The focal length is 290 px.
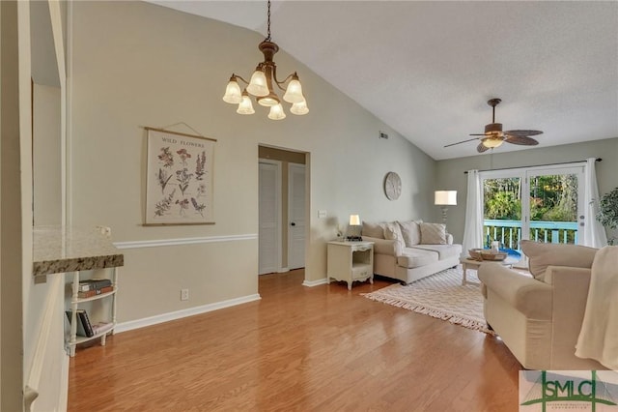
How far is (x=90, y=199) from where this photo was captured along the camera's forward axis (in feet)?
8.79

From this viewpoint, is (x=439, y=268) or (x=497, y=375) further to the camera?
(x=439, y=268)

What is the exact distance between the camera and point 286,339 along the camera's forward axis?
2.68 meters

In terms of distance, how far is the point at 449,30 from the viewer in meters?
3.19

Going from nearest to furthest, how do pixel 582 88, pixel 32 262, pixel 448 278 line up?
1. pixel 32 262
2. pixel 582 88
3. pixel 448 278

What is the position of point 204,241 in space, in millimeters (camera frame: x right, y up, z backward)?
(-1207, -406, -3393)

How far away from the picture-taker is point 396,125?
586 cm

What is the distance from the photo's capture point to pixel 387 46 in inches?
143

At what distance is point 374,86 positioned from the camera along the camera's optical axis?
15.0 feet

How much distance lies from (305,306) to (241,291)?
829 millimetres

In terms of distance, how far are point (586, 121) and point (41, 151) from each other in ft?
21.7

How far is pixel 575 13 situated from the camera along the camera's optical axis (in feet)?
9.02

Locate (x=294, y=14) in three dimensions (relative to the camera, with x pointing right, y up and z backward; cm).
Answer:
(-17, 222, -342)

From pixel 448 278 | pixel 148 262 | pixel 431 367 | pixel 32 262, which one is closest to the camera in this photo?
pixel 32 262

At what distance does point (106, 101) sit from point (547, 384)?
420cm

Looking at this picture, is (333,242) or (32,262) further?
(333,242)

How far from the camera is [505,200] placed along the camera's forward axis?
243 inches

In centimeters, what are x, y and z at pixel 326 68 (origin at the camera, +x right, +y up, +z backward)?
(26, 203, -435)

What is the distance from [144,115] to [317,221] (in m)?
2.69

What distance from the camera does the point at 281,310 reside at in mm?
3436

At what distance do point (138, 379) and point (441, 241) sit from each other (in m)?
5.30

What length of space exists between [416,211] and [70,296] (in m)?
6.26

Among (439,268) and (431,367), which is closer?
(431,367)
